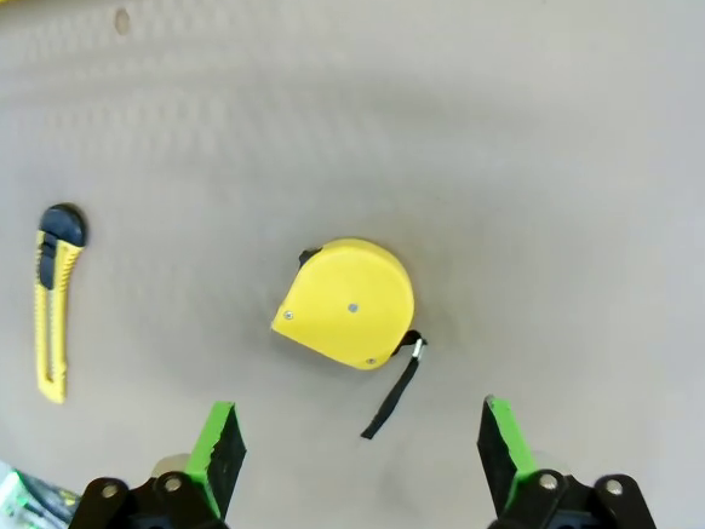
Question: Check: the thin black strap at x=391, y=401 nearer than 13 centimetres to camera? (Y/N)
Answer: N

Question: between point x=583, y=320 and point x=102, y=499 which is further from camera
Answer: Given point x=583, y=320 and point x=102, y=499, the farther one from the lens is point x=583, y=320.

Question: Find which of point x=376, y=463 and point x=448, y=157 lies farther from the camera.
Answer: Comparing point x=376, y=463 with point x=448, y=157, the object at greater depth is point x=376, y=463.

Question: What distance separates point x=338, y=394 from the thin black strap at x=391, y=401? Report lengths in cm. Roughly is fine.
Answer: The straight-line distance between point x=338, y=394 and the thin black strap at x=391, y=401 is 4 centimetres.

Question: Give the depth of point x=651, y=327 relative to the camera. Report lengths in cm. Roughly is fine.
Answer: Point x=651, y=327 appears at a camera distance of 21 centimetres.

